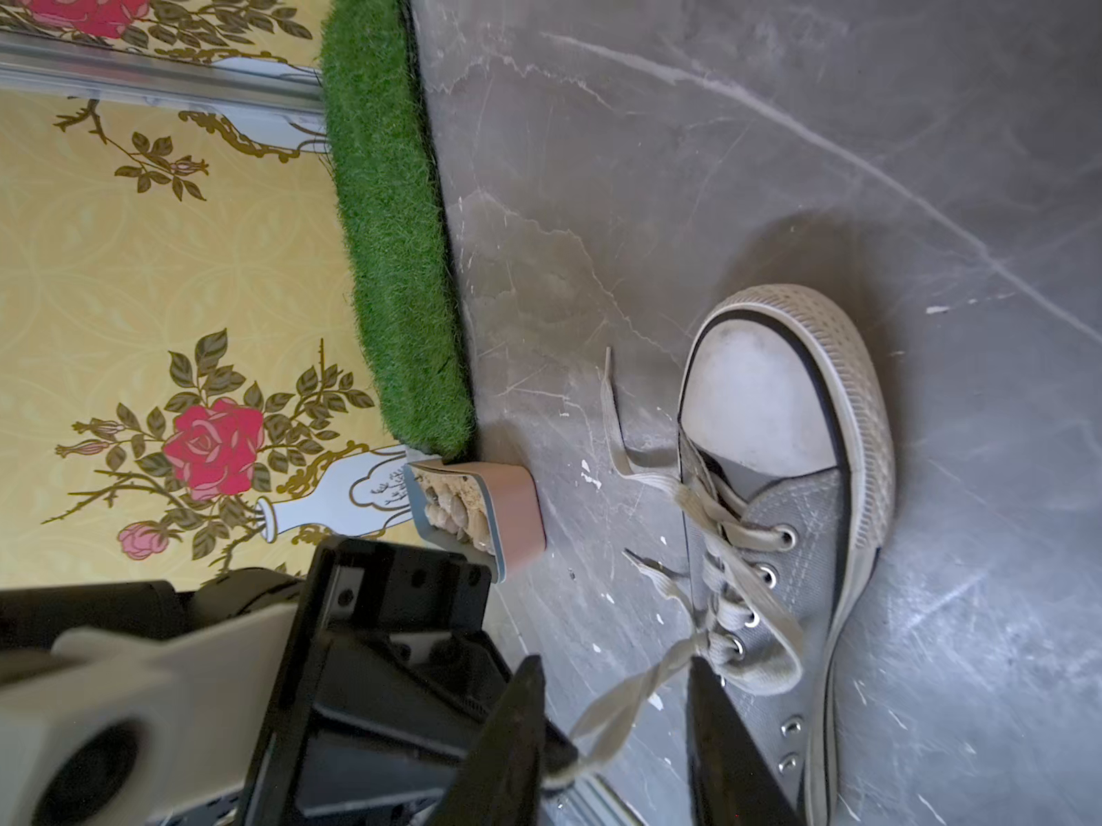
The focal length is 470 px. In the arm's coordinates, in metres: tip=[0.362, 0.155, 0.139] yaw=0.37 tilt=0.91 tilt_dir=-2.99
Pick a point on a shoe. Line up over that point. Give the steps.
Shoe: pixel (799, 513)
Where the gripper would land: (847, 522)
Error right in the picture ≈ -0.012 m
Error up in the picture ≈ 0.000 m
Picture right, in the arm's axes = (cos(yaw), sin(yaw)) = (cos(0.37), sin(0.37)) = (0.932, 0.362)
Picture up, in the arm's axes = (-sin(yaw), cos(yaw)) = (-0.362, 0.932)
Move = error right * picture right + error up * picture up = -0.012 * (0.932, 0.362) + 0.000 * (-0.362, 0.932) = (-0.011, -0.004) m
Goal = tip + move = (0.362, 0.155) + (-0.011, -0.004) = (0.351, 0.151) m
Length of the move = sqrt((-0.011)^2 + (-0.004)^2) = 0.012 m
Lined up already (within 0.02 m)? 0.012 < 0.02, so yes
